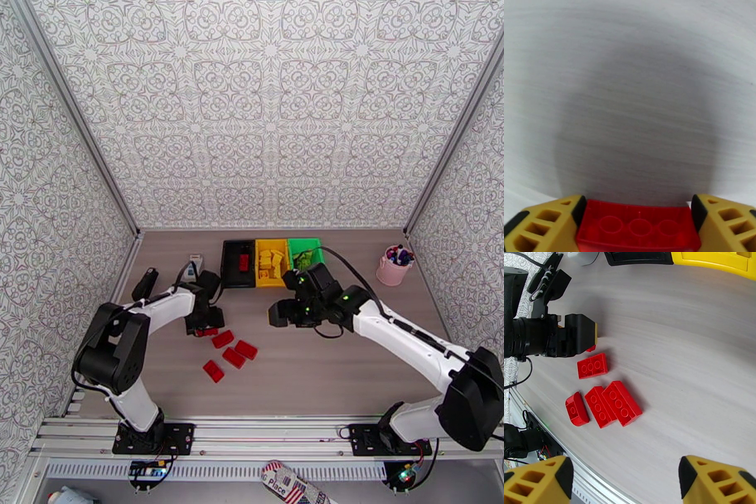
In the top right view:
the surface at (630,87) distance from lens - 2.9 in
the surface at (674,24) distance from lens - 2.5 in
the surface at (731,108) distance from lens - 2.9 in
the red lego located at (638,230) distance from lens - 2.8 in
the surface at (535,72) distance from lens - 2.8 in
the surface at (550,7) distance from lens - 2.4 in
